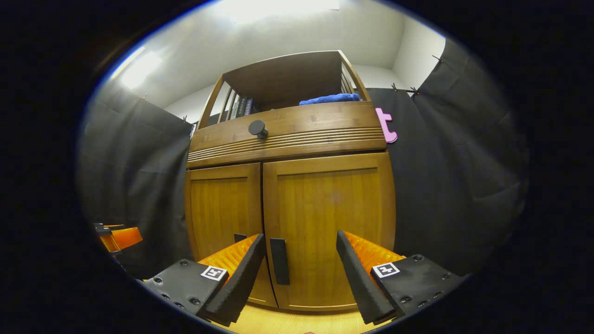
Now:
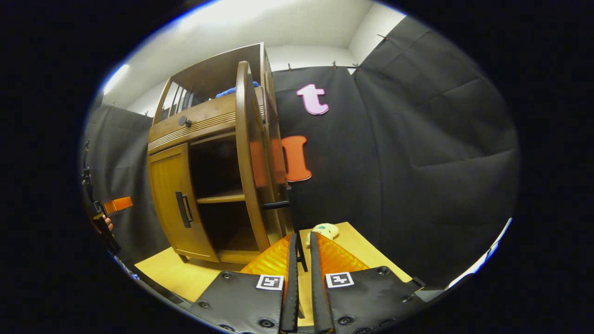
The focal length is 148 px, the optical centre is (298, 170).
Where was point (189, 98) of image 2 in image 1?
[246, 104]
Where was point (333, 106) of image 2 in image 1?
[401, 134]
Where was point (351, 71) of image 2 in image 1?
[410, 95]
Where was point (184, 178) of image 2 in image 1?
[249, 214]
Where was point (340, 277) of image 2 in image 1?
on the gripper
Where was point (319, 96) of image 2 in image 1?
[387, 122]
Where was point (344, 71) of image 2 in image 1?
[405, 95]
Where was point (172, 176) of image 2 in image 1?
[226, 205]
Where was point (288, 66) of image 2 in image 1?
hidden
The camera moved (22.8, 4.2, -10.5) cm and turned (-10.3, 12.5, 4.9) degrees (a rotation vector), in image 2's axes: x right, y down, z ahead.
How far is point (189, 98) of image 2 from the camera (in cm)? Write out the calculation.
Same point in image 1: (246, 104)
Lens distortion: too large to triangulate
Depth: about 61.2 cm
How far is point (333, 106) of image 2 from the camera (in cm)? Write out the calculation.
Same point in image 1: (401, 134)
Lens distortion: too large to triangulate
Depth: about 95.7 cm
